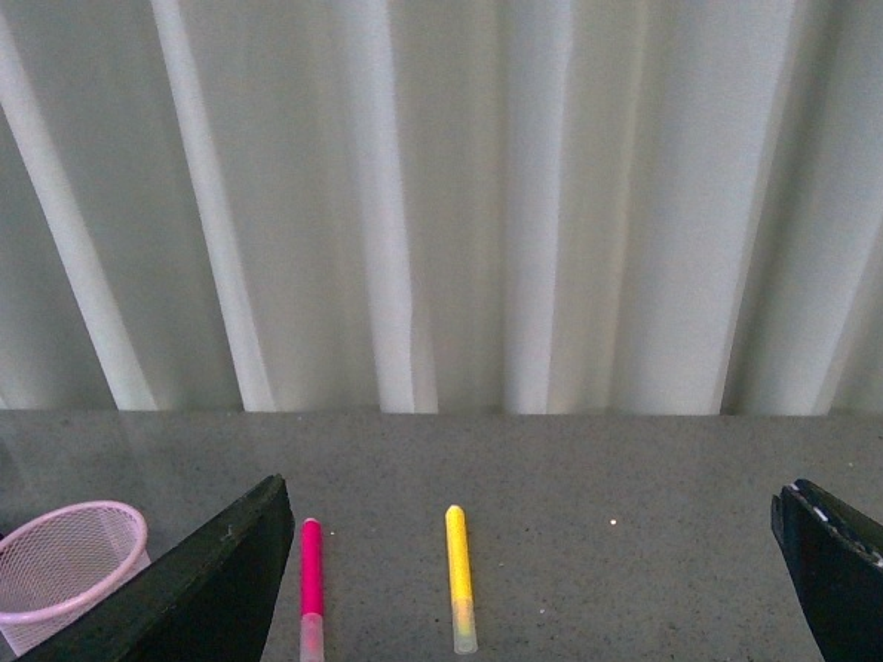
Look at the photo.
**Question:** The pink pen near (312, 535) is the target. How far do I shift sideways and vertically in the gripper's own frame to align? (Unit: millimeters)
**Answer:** left 143 mm, then down 296 mm

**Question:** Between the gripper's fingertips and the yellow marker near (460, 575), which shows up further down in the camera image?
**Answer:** the yellow marker near (460, 575)

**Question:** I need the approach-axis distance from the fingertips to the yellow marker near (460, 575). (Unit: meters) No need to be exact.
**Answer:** approx. 0.23 m

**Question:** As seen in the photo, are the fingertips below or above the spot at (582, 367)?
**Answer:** below

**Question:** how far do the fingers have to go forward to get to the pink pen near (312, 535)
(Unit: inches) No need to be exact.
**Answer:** approx. 11 in

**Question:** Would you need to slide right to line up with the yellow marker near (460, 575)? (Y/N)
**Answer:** N

